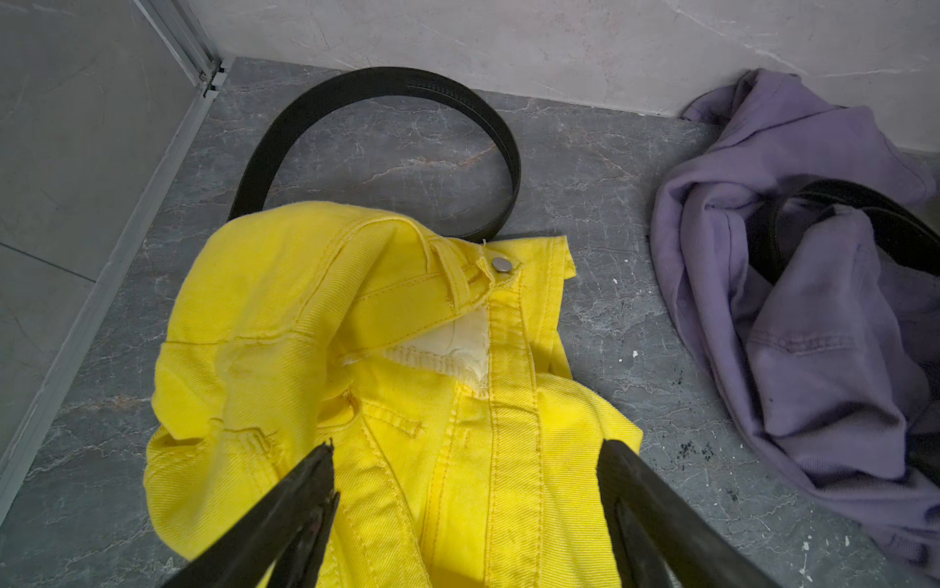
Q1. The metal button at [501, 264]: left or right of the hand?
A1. right

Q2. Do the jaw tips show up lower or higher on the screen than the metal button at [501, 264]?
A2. lower

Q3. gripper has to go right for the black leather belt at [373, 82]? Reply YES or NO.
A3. NO

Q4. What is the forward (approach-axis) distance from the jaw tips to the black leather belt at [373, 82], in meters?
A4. about 0.38 m

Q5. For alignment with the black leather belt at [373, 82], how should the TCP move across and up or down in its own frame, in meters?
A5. left: 0.11 m and up: 0.11 m

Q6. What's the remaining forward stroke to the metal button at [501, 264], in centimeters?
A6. about 17 cm

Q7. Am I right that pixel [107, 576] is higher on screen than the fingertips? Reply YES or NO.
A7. NO

